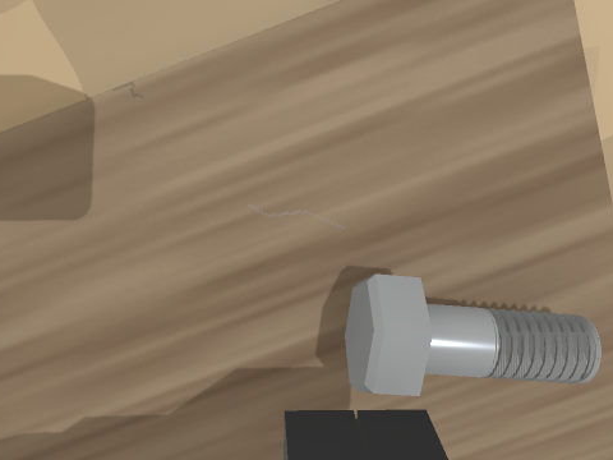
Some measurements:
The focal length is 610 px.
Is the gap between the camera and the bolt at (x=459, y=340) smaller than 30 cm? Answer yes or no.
yes
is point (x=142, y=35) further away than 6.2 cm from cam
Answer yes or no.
yes
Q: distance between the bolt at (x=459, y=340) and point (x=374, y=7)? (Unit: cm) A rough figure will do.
7 cm
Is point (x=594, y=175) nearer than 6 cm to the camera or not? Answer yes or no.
no
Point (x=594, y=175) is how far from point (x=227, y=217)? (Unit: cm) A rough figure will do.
9 cm
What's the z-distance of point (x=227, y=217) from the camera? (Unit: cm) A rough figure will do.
14 cm
